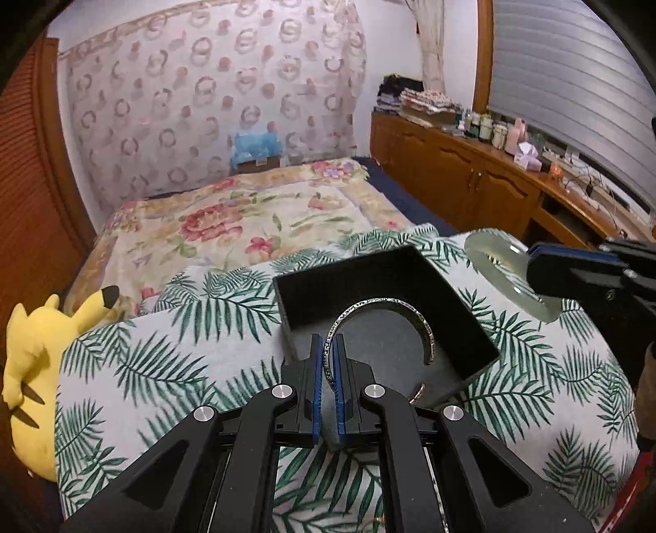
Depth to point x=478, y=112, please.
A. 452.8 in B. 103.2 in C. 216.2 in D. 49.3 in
D.
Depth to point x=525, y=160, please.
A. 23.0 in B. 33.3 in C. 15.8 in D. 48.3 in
B.
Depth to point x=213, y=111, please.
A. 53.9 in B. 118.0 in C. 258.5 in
A.
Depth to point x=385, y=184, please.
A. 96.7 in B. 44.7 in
B.
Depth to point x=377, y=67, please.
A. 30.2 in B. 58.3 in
B.
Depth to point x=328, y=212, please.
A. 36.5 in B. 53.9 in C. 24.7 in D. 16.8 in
A.
